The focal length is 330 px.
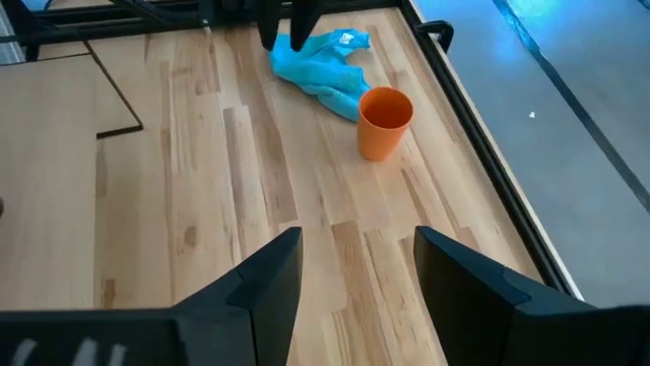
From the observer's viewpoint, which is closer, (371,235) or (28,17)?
(371,235)

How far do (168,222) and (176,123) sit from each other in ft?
0.59

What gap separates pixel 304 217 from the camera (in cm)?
49.2

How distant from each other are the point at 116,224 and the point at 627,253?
73.74 inches

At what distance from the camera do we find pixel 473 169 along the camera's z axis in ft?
1.80

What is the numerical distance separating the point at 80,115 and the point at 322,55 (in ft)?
1.28

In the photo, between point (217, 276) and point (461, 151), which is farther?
point (461, 151)

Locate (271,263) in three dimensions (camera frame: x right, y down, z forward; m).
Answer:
(-0.014, 0.019, 0.078)

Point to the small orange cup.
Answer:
[384,121]

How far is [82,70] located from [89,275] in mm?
268

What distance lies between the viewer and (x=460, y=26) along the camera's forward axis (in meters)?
2.10

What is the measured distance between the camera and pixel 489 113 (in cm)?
175.9

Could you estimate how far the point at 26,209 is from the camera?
0.32m

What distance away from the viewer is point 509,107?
5.860ft

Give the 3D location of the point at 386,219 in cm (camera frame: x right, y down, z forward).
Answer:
(8.4, 5.4, 49.8)

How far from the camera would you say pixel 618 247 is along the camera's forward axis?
142.7 centimetres

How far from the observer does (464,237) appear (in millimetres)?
491

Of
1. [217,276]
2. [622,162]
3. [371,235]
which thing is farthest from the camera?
[622,162]
